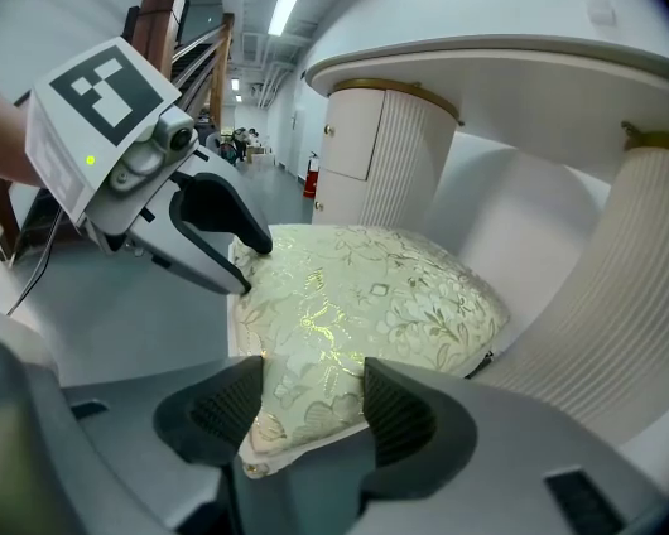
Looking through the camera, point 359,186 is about 18.8 inches away.
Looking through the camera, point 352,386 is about 4.1 inches away.
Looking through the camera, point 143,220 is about 3.3 inches away.
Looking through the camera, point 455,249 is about 28.7 inches away.
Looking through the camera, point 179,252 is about 3.9 inches away.
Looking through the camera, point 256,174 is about 120.8 inches away.
